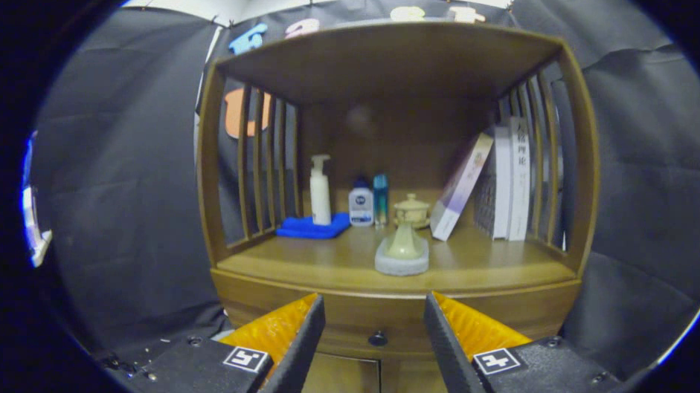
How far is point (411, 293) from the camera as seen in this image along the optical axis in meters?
0.24

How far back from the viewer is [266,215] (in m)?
0.52

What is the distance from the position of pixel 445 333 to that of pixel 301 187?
59.8 cm

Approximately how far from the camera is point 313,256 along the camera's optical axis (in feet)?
1.26

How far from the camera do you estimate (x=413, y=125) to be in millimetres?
555

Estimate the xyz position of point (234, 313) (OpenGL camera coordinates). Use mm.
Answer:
(-195, -212, -310)

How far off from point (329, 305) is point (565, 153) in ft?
3.30

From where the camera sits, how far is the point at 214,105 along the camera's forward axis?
323mm

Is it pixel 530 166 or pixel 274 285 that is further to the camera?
pixel 530 166

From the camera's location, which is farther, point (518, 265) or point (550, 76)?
point (550, 76)

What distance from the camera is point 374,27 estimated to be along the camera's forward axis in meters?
0.24

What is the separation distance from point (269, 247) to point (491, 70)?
1.861 feet

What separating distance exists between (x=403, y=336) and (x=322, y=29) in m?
0.47

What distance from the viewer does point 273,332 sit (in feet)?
0.31

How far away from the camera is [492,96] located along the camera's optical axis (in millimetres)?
453

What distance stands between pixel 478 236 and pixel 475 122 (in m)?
0.33

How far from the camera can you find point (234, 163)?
3.399 ft

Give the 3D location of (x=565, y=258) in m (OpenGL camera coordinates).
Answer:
(0.299, -0.100, -0.221)

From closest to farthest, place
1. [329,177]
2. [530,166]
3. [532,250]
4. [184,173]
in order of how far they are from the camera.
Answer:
[532,250]
[530,166]
[329,177]
[184,173]

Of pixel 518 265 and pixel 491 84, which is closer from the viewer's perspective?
pixel 518 265

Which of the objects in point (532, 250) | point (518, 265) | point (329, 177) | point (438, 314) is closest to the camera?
point (438, 314)

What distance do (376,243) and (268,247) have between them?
0.21 m

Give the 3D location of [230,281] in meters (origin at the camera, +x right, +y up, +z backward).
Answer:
(-0.181, -0.141, -0.303)
